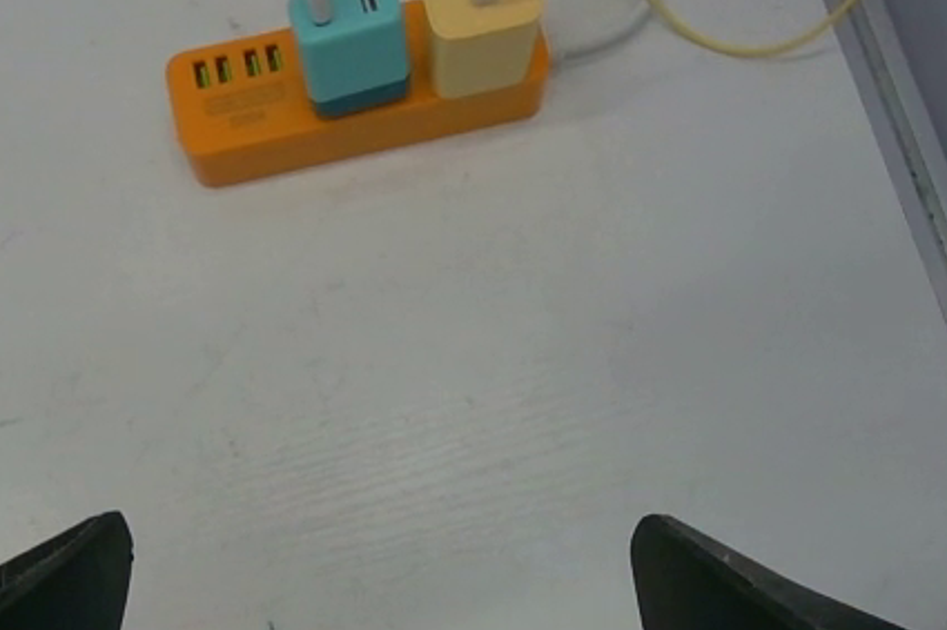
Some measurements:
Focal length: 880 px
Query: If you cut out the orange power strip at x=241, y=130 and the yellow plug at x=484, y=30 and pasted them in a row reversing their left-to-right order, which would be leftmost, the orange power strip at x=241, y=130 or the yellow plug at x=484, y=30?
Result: the yellow plug
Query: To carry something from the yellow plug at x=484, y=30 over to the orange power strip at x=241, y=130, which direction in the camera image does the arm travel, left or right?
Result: left
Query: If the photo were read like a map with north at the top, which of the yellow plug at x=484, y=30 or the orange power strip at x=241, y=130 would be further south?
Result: the orange power strip
